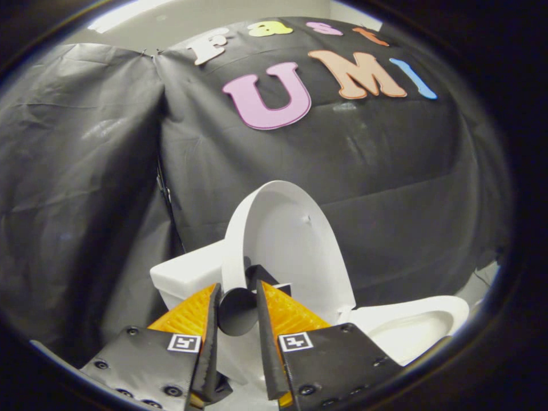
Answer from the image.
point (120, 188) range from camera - 16 in
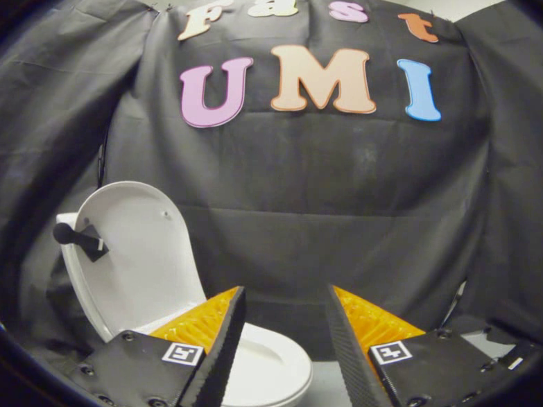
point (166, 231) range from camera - 22 in
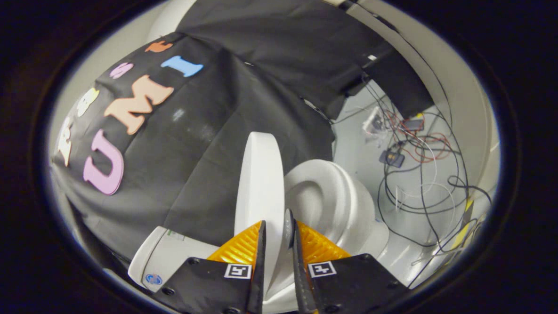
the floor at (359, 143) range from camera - 28 in
